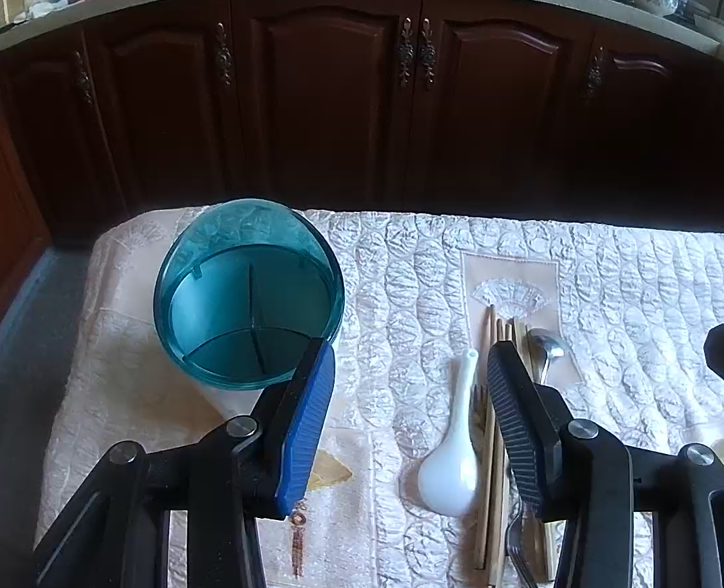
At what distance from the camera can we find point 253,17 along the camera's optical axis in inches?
27.10

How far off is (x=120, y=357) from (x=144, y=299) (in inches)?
2.38

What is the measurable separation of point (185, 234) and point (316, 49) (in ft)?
2.220

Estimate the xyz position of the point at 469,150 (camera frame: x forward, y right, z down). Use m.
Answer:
(0.917, 0.254, -0.342)

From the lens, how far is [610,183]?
0.953 meters

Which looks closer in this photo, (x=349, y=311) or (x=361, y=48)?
(x=349, y=311)

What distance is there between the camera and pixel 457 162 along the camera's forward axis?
94.3 cm

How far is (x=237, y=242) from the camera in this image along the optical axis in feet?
0.920

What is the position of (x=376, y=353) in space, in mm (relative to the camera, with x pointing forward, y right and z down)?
(358, 12, 52)

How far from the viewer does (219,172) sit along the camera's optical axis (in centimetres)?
97.4

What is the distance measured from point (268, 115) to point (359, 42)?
26.6 centimetres

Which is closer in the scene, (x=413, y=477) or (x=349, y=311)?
(x=413, y=477)

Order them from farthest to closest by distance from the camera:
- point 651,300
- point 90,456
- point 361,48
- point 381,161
point 381,161 > point 361,48 > point 651,300 > point 90,456

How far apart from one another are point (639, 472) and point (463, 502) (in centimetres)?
22.9

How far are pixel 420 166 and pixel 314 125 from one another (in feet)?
0.902

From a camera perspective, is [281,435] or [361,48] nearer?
[281,435]

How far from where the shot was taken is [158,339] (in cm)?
34.1

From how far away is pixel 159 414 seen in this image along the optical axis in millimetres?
307

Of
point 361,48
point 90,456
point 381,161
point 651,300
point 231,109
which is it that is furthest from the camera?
point 381,161

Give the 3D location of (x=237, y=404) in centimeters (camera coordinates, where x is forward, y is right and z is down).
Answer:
(23.3, -7.5, 6.6)

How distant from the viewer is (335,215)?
39.9 centimetres

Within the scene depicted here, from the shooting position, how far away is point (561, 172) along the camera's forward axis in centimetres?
94.3

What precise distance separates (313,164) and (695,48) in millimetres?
1033
